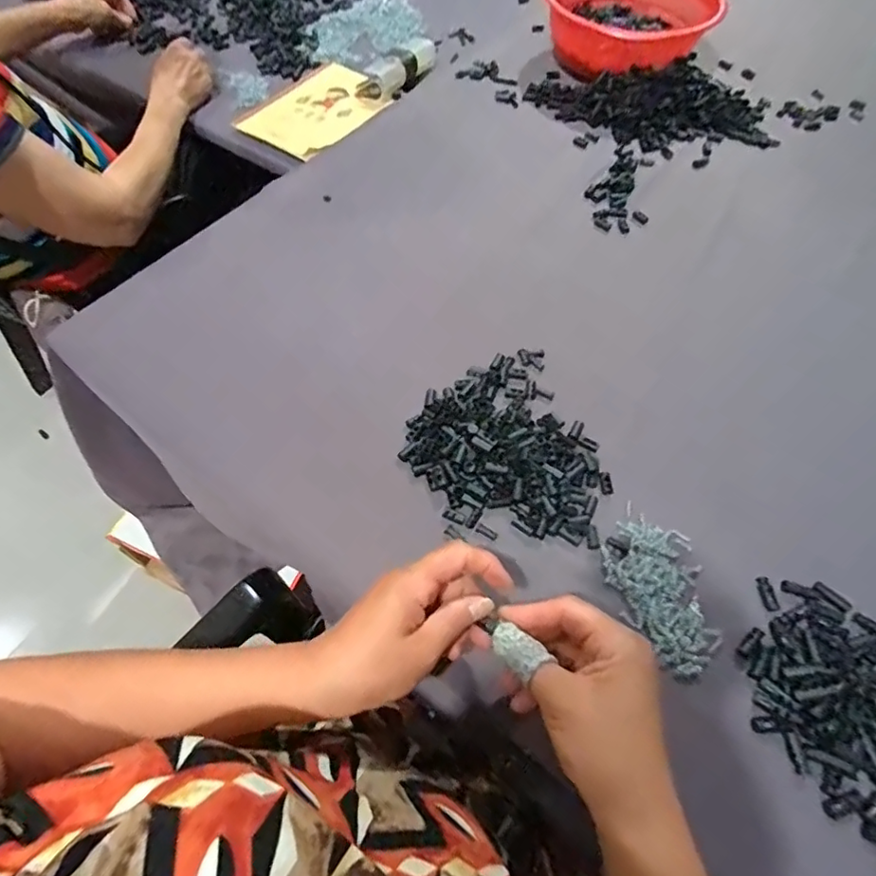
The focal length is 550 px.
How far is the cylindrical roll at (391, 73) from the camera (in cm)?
81.4
